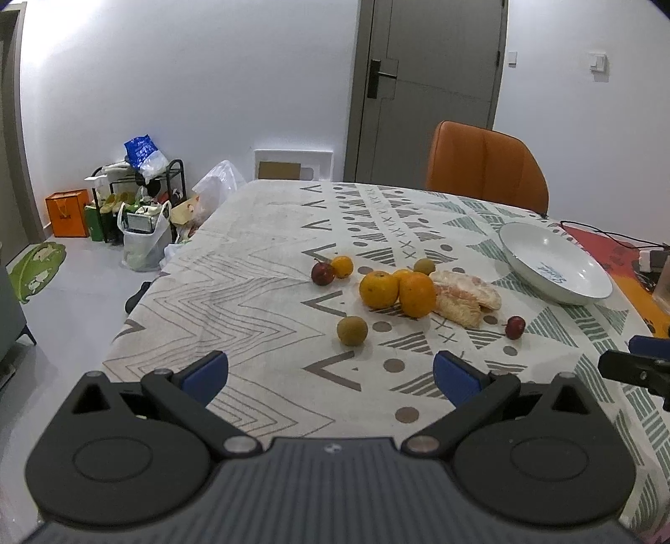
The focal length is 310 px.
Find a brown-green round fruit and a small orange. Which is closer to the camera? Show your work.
Brown-green round fruit: at (352, 329), depth: about 25.6 cm
Small orange: at (377, 289), depth: about 29.3 cm
Comparison: 25.6 < 29.3
Closer to the camera: brown-green round fruit
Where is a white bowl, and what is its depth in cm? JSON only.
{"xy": [555, 267], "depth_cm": 41.1}
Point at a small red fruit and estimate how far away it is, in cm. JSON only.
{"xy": [515, 327], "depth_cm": 27.4}
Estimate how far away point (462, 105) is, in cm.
152.3
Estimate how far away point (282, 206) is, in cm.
49.9
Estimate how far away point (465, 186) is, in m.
0.847
